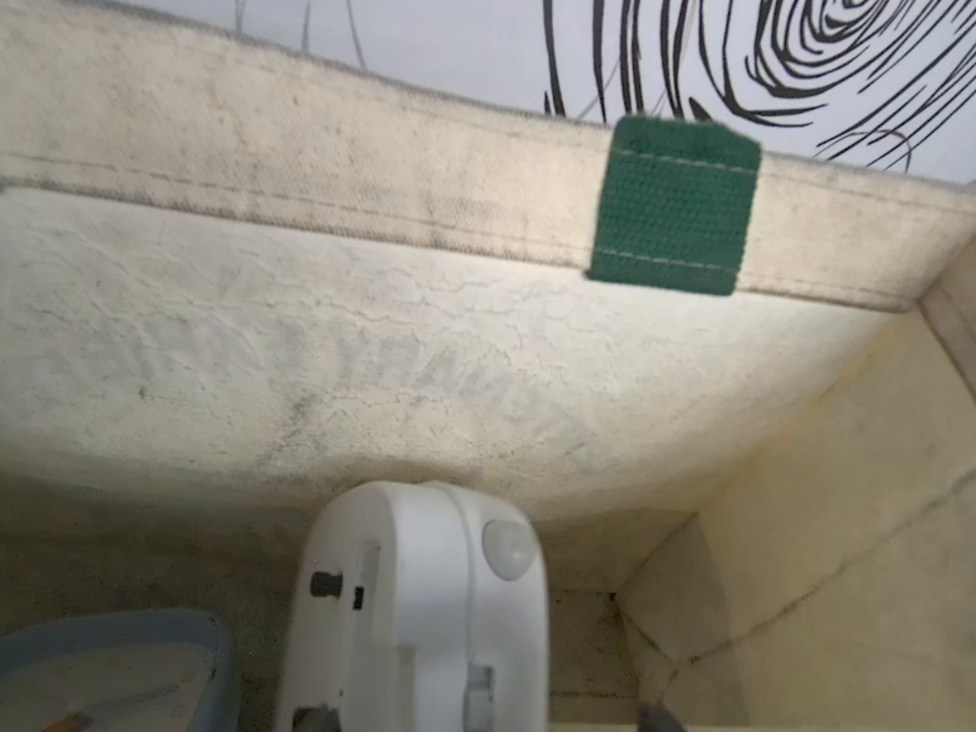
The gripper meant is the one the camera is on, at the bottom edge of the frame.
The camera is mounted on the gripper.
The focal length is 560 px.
Sighting down the gripper, is the canvas bag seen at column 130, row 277 within 4.2 cm of that line?
no
Along the gripper's forward direction, how far do the fingertips have left to the canvas bag? [centimetres] Digits only.
5.6
